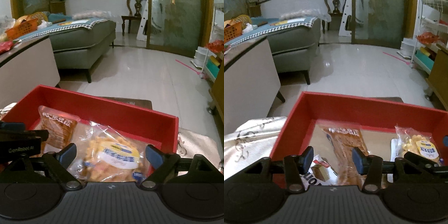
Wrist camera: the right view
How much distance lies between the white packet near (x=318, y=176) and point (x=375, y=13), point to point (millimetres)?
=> 1770 millimetres
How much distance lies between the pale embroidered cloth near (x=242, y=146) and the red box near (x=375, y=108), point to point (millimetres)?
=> 262 millimetres
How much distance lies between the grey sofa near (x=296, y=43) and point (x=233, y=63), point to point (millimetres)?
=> 383 millimetres
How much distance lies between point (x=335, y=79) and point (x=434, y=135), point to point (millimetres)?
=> 735 millimetres
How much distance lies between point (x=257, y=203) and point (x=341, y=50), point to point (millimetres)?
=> 1425 millimetres
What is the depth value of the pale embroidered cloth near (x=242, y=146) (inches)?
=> 7.9 inches
